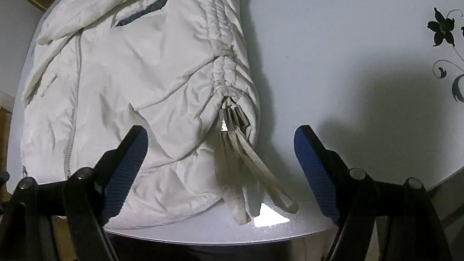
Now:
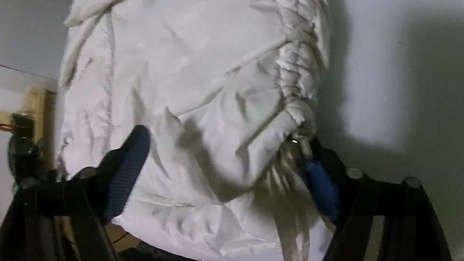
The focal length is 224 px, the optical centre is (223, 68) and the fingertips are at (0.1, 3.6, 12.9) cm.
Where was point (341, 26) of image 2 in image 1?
[254, 46]
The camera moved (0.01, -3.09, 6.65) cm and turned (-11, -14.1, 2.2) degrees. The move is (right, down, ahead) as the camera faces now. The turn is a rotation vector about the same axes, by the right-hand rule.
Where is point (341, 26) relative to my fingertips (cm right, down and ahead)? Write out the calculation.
Same point in image 1: (254, 46)
Lens distortion: too large to triangulate
Estimated depth ≈ 11.9 cm
Right of the camera ≈ 7.1 cm
Down from the camera ≈ -2.6 cm
From the fingertips = (right, down, depth) - fingertips = (7.1, -2.6, 11.9) - (0.1, 3.6, 12.9) = (7.0, -6.2, -1.0) cm
Is that point where the fingertips would close? no
